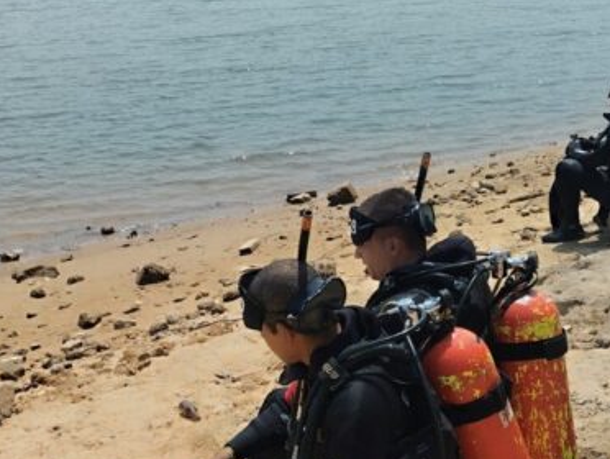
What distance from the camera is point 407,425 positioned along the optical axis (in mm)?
4090

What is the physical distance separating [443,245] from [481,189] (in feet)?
30.3

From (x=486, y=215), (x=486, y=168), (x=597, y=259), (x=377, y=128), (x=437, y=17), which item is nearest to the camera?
(x=597, y=259)

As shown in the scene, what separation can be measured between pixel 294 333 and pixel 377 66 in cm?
2115

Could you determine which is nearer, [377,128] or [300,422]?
[300,422]

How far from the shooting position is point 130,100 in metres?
22.9

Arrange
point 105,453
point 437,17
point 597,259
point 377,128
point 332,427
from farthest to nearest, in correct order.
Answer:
point 437,17 > point 377,128 > point 597,259 > point 105,453 > point 332,427

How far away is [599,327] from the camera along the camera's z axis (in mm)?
7590

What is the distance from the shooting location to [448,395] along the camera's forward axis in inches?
169

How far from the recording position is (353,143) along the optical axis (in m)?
18.4

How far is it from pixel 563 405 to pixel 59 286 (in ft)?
25.7

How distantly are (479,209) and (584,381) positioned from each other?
6.43 m

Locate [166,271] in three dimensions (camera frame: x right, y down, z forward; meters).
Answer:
(-1.42, 0.43, 11.84)

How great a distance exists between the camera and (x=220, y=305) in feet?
33.3

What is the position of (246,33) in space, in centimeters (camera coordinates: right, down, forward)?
(-158, -534, 3156)

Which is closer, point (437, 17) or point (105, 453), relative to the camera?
point (105, 453)

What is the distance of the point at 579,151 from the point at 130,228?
617cm

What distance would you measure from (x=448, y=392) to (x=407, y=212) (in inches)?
38.3

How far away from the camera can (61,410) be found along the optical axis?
812 centimetres

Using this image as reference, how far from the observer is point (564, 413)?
495 cm

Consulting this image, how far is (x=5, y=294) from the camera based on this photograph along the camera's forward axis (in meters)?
11.8

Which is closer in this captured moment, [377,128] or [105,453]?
[105,453]

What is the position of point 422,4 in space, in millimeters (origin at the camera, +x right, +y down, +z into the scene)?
(3657, -7031, 36182)
